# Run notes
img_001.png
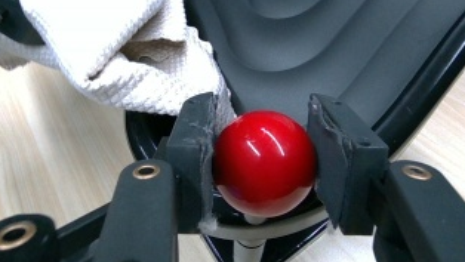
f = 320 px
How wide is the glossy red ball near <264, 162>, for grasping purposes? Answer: ~1.1 inches
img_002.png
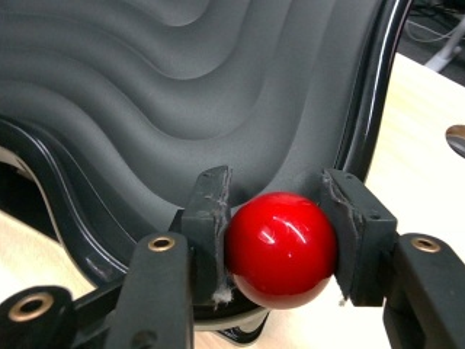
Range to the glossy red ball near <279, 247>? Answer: ~3.2 inches
